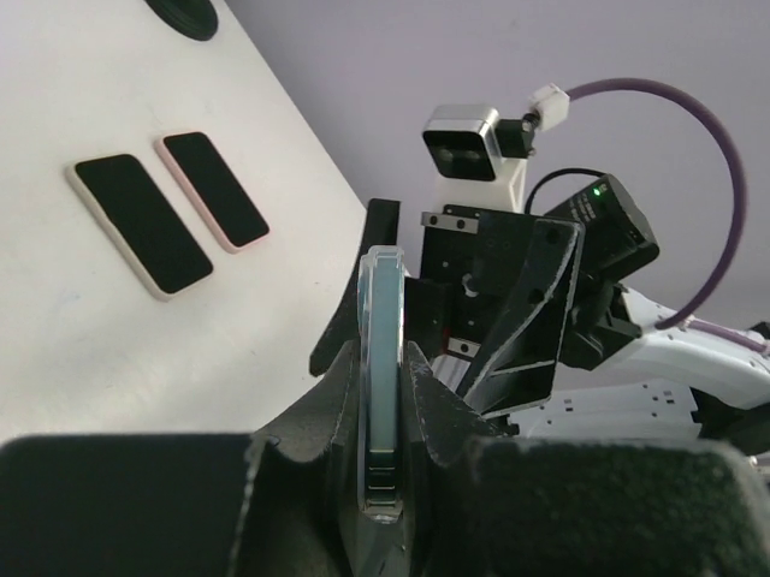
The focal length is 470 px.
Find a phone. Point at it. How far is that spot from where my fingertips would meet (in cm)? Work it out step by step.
Where the fingertips would meet: pixel (382, 350), depth: about 14.9 cm
Phone: pixel (118, 191), depth: about 44.4 cm
Ahead = object depth - fingertip depth = 44.4 - 14.9 = 29.5 cm
Right of the fingertips: about -25.4 cm
Down from the fingertips: about -11.6 cm
Total distance = sqrt(ahead^2 + right^2 + down^2) = sqrt(29.5^2 + (-25.4)^2 + (-11.6)^2) = 40.6 cm
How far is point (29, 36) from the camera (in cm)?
45.2
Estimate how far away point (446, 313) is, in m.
0.307
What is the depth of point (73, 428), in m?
0.347
